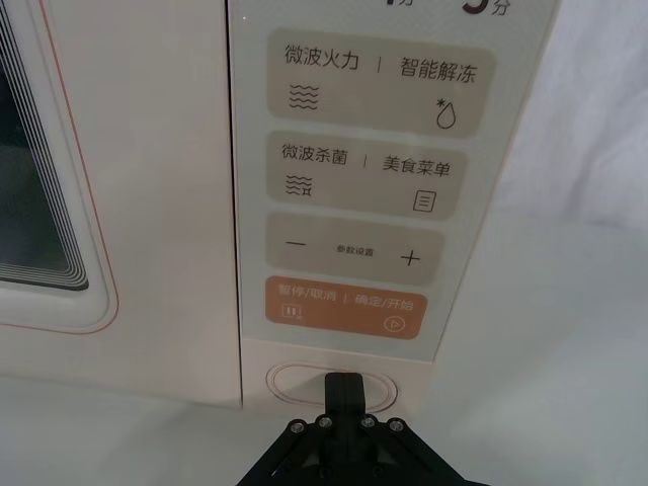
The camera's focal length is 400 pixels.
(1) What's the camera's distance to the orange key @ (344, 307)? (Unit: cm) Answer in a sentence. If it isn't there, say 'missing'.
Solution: The depth of the orange key @ (344, 307) is 14.7 cm.
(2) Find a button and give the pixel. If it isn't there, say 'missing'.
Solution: (295, 381)
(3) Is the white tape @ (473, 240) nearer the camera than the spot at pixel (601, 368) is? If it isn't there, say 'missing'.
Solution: missing
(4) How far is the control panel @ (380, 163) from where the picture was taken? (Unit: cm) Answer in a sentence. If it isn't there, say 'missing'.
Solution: From the lens, the control panel @ (380, 163) is about 11.6 cm away.
